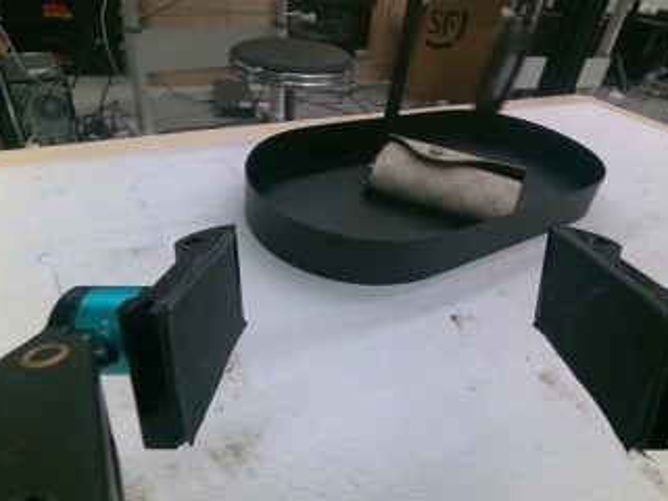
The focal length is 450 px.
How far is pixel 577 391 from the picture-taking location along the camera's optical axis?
8.00 inches

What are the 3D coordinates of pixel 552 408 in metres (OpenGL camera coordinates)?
(0.096, -0.069, -0.194)

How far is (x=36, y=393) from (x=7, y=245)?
23.9 centimetres

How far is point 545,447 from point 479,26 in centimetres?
254.9

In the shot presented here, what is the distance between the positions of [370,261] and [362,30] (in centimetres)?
273.9

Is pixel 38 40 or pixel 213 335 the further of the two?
pixel 38 40

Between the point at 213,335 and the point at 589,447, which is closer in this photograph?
the point at 213,335

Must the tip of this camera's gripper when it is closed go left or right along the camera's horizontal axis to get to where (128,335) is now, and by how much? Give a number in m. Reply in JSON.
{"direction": "left", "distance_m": 0.046}

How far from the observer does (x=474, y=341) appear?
0.737 ft

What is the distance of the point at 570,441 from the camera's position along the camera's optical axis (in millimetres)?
181

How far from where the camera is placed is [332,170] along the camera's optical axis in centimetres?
35.6

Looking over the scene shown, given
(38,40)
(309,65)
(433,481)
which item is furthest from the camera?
(38,40)

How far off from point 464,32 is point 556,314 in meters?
2.580

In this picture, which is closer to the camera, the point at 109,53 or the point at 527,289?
the point at 527,289

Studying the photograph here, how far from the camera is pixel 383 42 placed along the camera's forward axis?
262.2 centimetres

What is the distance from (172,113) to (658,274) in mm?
2110

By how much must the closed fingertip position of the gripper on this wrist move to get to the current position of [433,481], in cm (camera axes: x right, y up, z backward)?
(2.1, -7.7, -4.9)

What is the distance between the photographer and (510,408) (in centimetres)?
19.2

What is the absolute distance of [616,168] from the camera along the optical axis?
1.585 ft

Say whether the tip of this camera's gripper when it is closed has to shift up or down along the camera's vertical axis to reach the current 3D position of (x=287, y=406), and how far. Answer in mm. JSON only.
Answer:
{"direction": "down", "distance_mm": 56}

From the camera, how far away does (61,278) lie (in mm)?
231

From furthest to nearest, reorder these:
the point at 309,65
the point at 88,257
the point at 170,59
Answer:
the point at 170,59, the point at 309,65, the point at 88,257

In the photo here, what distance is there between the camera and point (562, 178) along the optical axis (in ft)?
1.275

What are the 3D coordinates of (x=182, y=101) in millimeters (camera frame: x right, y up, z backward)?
(-727, 720, -2193)

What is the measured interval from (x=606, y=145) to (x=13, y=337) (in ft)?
2.019

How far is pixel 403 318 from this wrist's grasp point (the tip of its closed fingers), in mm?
126

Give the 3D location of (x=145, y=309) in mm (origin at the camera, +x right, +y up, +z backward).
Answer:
(-29, -9, -70)
